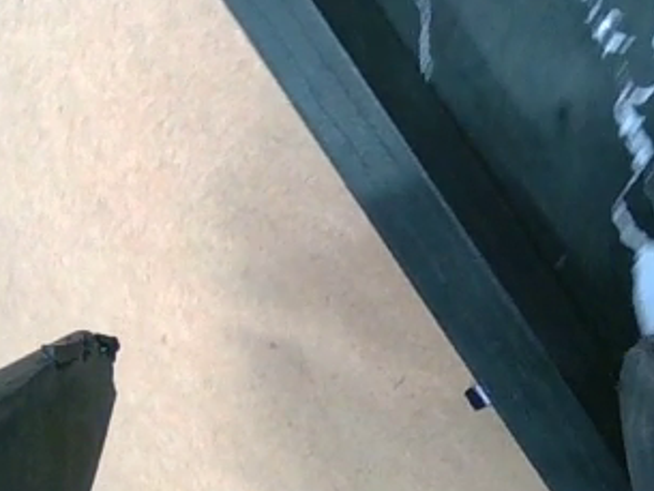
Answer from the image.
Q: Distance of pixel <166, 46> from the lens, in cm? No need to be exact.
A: approximately 17 cm
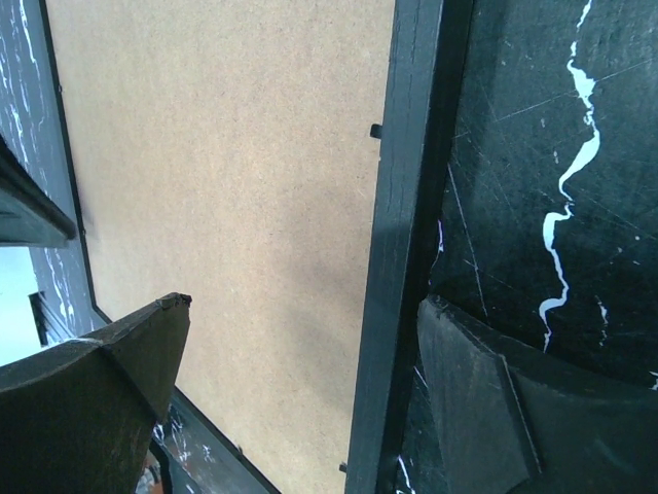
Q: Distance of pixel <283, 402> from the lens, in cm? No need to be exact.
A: approximately 22 cm
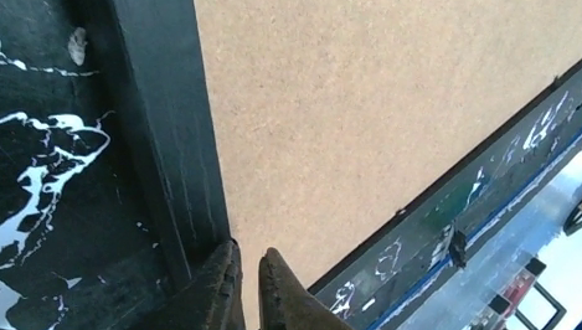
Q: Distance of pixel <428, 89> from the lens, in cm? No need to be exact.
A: approximately 20 cm
